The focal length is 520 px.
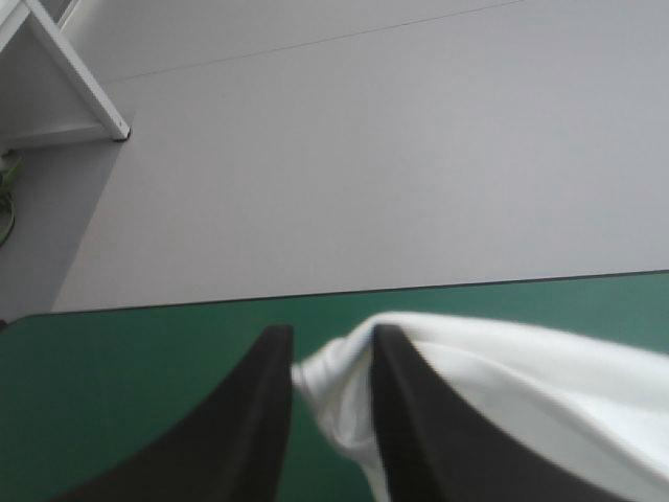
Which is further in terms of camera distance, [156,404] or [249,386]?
[156,404]

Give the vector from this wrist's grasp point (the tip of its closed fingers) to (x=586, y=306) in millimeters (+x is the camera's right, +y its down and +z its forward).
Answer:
(153, 18, 195)

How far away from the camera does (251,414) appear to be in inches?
3.13

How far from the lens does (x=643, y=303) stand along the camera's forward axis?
1.010ft

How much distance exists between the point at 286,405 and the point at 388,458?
2.4 centimetres

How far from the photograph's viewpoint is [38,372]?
378 mm

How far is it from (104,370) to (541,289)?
301mm

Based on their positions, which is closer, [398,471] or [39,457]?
[398,471]

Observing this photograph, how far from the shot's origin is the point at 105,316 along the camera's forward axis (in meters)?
0.398

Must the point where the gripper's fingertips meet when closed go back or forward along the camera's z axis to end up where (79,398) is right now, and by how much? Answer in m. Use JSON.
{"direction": "forward", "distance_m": 0.236}

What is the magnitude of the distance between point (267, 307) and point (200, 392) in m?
0.070

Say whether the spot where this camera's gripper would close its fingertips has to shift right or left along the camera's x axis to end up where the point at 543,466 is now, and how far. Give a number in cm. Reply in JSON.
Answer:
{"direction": "right", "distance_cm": 2.5}

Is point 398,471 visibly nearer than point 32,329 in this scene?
Yes

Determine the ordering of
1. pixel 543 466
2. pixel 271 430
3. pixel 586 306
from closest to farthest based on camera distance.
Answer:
pixel 543 466 < pixel 271 430 < pixel 586 306

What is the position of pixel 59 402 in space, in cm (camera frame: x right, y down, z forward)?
(-18.6, 12.1, 35.8)

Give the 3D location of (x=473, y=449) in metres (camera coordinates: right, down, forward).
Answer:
(0.019, 0.030, 0.070)

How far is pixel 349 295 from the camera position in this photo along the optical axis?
35.6cm

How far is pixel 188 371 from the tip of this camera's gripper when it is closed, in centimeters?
25.8

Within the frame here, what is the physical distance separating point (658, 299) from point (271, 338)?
11.31 inches

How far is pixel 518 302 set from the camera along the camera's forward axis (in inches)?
12.87

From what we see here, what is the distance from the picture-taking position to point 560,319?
31.4cm

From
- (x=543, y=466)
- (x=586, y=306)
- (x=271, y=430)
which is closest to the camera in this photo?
(x=543, y=466)

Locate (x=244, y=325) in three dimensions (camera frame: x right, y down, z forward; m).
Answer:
(-0.060, 0.071, 0.363)

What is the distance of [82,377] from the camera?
367mm

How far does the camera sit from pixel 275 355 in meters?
0.099

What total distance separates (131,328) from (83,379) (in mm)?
45

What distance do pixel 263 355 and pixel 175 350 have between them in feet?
0.944
